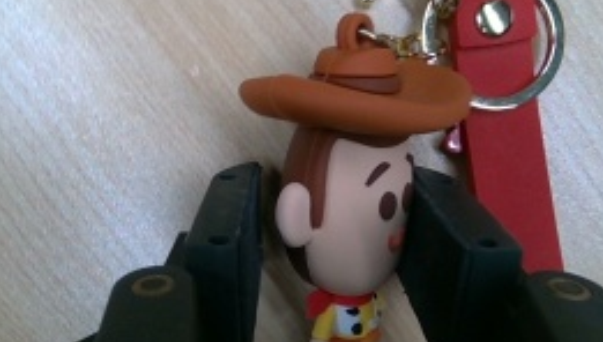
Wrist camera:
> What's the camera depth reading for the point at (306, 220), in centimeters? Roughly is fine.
8
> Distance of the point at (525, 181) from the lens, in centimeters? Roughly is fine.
11
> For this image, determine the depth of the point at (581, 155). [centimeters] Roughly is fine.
11
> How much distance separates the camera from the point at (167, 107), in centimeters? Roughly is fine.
11
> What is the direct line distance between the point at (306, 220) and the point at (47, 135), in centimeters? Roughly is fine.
6
